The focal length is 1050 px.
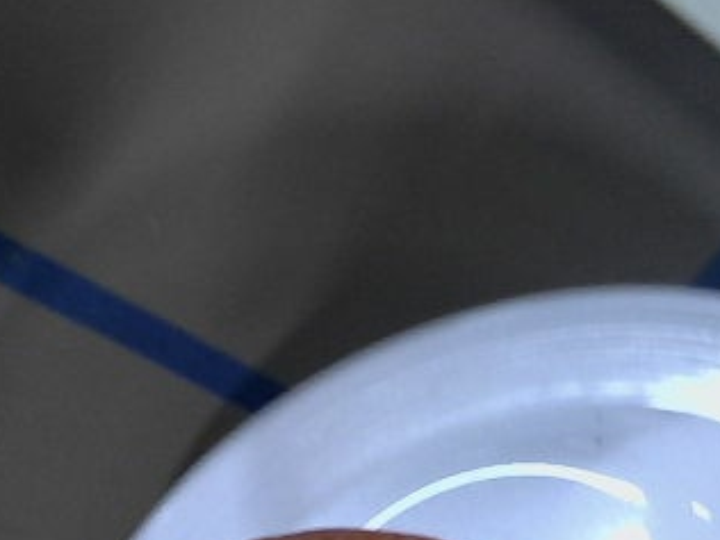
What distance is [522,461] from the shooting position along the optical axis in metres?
0.248

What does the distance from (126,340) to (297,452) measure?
4.2 centimetres

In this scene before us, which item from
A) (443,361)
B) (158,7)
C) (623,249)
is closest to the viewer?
(158,7)

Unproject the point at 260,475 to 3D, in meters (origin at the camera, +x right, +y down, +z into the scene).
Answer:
(-0.020, 0.041, 0.208)

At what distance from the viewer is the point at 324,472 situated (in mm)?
220

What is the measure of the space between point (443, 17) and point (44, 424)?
11.6 centimetres

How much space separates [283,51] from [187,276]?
0.049 metres

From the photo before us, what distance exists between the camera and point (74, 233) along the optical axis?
0.203 metres

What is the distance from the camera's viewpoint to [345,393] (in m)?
0.206

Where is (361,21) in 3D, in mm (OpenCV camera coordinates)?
(0, -47, 202)

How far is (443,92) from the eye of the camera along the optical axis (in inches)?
8.30

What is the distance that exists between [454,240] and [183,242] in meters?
0.057

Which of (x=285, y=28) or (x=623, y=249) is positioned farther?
(x=623, y=249)

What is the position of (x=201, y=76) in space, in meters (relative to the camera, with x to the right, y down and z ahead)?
(-0.030, -0.036, 0.198)

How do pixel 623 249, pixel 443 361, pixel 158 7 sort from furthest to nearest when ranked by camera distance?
pixel 623 249, pixel 443 361, pixel 158 7

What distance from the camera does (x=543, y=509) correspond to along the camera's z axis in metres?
0.257

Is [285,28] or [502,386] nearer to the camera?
[285,28]

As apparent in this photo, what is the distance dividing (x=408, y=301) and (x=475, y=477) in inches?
1.92

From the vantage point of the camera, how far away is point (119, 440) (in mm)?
223

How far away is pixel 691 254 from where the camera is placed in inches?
9.51

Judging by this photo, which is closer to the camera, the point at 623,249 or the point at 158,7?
the point at 158,7

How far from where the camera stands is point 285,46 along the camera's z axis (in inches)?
7.88
